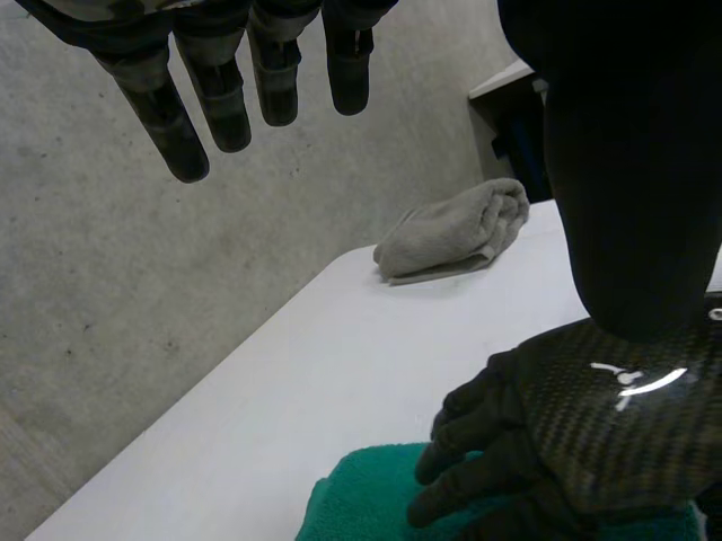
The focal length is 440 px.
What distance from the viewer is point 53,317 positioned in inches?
22.56

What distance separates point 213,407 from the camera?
0.597 meters

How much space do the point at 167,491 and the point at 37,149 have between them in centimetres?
47.3

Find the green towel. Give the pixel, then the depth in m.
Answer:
(361, 496), 0.277 m

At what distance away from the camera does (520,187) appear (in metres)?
0.643

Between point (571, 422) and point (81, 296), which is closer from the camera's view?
point (571, 422)

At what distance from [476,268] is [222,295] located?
0.433 m

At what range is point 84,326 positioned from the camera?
0.599 metres

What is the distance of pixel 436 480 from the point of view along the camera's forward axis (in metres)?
0.216

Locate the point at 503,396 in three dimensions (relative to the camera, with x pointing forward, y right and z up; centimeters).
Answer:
(20.8, 6.7, -5.8)

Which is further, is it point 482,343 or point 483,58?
point 483,58

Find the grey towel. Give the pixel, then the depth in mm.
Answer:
[451,231], 586 mm

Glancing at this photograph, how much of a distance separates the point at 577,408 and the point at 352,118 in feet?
3.419

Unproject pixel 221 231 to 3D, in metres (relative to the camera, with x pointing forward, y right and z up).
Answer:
(0.782, -0.248, 0.076)

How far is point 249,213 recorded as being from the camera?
0.832 m

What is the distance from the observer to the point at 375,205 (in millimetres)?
1131

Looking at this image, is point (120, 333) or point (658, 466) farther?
point (120, 333)

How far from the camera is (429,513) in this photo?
0.705 feet

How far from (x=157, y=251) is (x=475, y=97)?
143.1 centimetres
